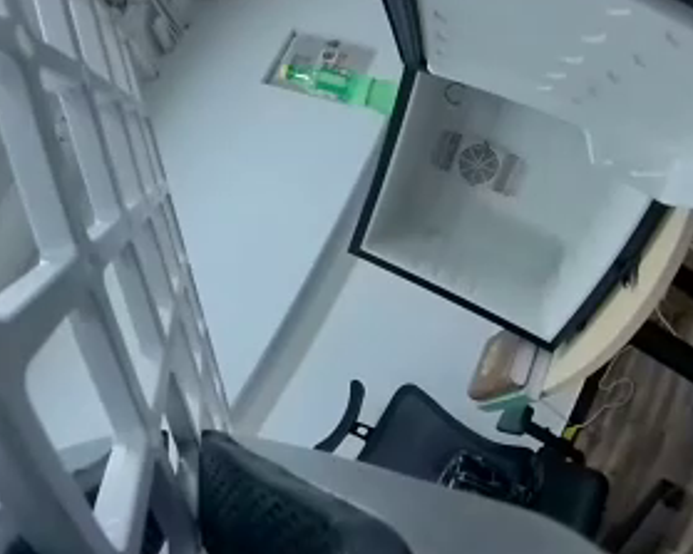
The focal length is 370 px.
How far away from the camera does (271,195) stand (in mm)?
1815

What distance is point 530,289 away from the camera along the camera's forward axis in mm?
833

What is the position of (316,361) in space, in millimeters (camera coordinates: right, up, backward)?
(-128, -395, -1778)

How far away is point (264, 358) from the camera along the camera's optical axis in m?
1.689

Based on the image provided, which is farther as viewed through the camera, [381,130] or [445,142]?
[381,130]

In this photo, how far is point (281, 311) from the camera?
1696 mm

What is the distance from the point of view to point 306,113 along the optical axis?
1.897m

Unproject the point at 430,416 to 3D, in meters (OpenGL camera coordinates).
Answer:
(0.323, -0.498, -1.411)

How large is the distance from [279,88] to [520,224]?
159.7 centimetres

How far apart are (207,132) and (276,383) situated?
1.403m

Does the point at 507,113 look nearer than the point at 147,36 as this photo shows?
Yes

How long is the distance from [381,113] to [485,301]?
405 mm

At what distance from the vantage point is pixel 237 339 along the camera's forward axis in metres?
1.671

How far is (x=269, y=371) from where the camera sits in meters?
1.767

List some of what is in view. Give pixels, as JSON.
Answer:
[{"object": "shelf", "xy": [31, 160]}]

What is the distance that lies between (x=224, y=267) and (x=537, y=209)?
4.434 feet

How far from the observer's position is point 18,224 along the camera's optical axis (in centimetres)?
161.4

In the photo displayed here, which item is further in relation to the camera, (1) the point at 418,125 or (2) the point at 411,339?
(2) the point at 411,339
